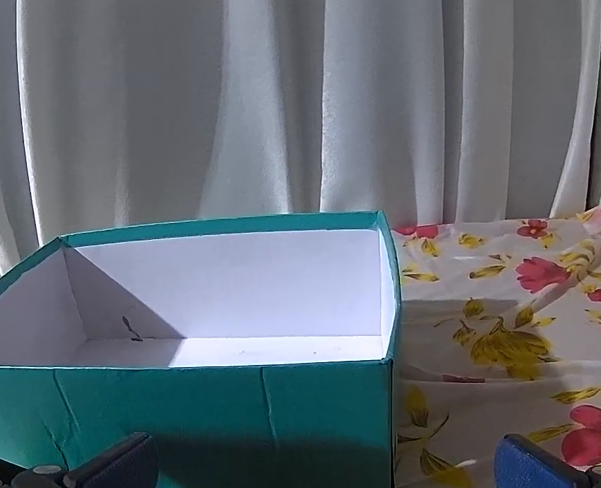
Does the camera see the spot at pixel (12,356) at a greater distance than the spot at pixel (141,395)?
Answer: Yes.
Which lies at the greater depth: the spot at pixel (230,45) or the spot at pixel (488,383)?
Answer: The spot at pixel (230,45).
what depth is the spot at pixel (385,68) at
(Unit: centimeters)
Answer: 55.3cm.
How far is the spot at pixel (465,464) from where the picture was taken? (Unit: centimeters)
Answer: 27.5cm.
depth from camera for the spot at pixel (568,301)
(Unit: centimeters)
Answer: 44.8cm.
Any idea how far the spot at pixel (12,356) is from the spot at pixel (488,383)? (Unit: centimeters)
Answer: 35.7cm.
